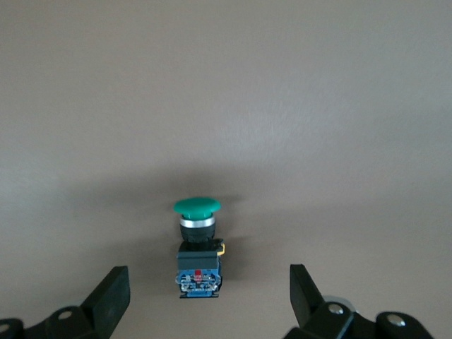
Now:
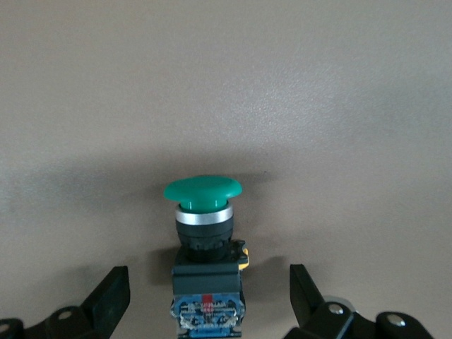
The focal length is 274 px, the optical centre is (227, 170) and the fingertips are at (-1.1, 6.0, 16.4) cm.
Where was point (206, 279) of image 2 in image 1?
[197, 260]
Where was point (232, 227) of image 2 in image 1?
[214, 229]
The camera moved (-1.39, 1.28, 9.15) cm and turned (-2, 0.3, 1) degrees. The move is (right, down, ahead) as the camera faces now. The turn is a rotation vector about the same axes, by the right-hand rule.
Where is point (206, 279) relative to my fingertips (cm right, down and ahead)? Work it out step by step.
In image 1: (197, 260)
Lens distortion: small
Corrected for the turn = (197, 260) rotated by (2, -0.3, -1) degrees = (197, 250)
Parallax in y = 250 - 279 = -29 px
Pixels from centre = 250 - 170 = 80 px
Depth = (focal length · move down - pixels from centre · move ahead) / parallax = (274 · 1.28 - 80 · 9.15) / (-29) = (350.72 - 732) / (-29) = -381.28 / (-29) = 13.1 cm
Right of the camera = (x - centre x) · depth / focal length = (206 - 227) · 13.1 / 274 = -1.0 cm
Down from the camera = (y - centre y) · depth / focal length = (279 - 170) · 13.1 / 274 = 5.2 cm
From the fingertips = (right, down, depth) - fingertips = (-1.0, 5.2, 13.1) - (-1.1, 6.0, 16.4) = (0.1, -0.8, -3.3) cm
Between the fingers? maybe
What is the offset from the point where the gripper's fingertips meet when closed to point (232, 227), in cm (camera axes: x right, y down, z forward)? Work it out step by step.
In image 1: (214, 229)
Lens distortion: small
Corrected for the turn = (214, 229) rotated by (2, -0.3, -1) degrees = (214, 219)
Parallax in x = 214 - 232 = -18 px
Pixels from centre = 214 - 227 = -13 px
Depth = (focal length · move right - pixels from centre · move ahead) / parallax = (274 · (-1.39) - (-13) · 9.15) / (-18) = (-380.86 - (-118.95)) / (-18) = -261.91 / (-18) = 14.6 cm
Right of the camera = (x - centre x) · depth / focal length = (232 - 227) · 14.6 / 274 = 0.3 cm
Down from the camera = (y - centre y) · depth / focal length = (227 - 170) · 14.6 / 274 = 3.0 cm
From the fingertips = (right, down, depth) - fingertips = (0.3, 3.0, 14.6) - (-1.1, 6.0, 16.4) = (1.4, -3.0, -1.8) cm
Between the fingers? no
